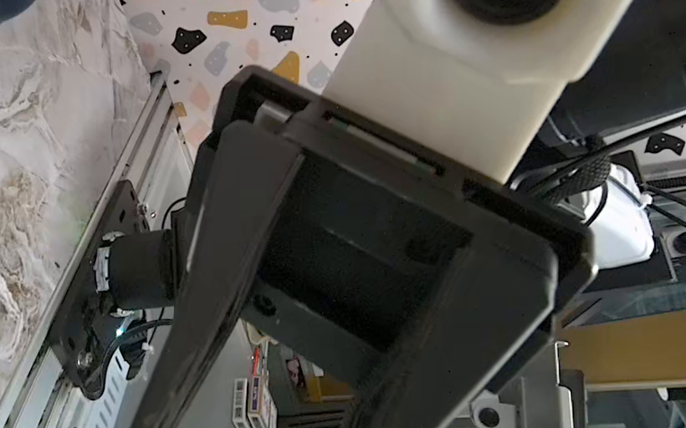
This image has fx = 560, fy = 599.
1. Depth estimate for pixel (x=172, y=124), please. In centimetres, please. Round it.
70 cm
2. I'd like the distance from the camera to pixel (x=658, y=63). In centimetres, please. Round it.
20 cm
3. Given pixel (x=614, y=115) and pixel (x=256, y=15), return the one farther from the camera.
Pixel (x=256, y=15)
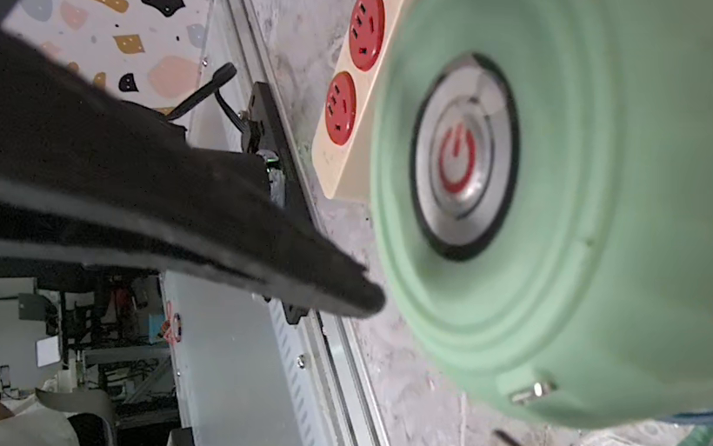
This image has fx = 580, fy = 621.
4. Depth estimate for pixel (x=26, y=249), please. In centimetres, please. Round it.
10 cm
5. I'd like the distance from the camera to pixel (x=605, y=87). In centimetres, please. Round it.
6 cm
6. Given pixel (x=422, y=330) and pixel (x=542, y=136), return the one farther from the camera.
Pixel (x=422, y=330)
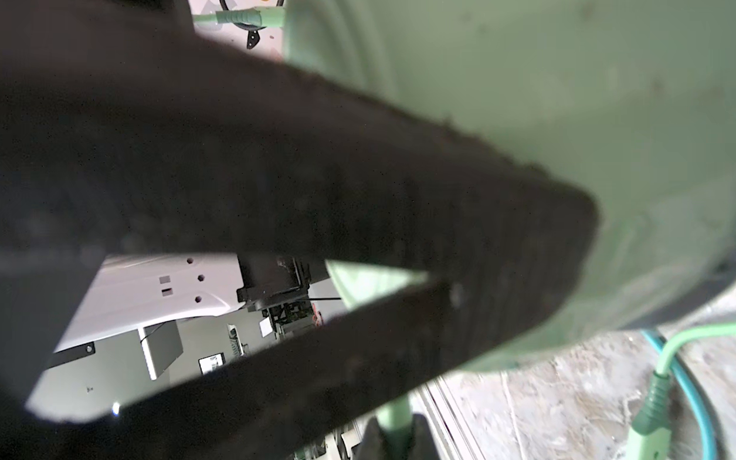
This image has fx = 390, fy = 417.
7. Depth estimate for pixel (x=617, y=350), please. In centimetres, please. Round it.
16 cm
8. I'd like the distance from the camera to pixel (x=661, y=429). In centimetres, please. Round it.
14 cm
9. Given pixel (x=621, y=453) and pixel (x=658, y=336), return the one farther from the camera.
Pixel (x=621, y=453)
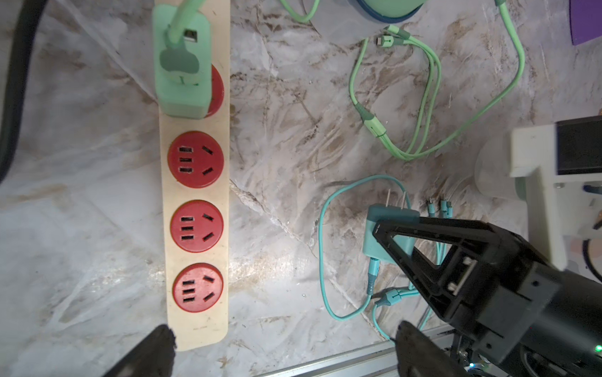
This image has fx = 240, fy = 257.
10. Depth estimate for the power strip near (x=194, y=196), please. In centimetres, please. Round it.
16 cm
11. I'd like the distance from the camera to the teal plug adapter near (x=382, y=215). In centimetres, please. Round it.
21 cm
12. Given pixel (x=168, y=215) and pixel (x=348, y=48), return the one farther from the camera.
Pixel (x=348, y=48)
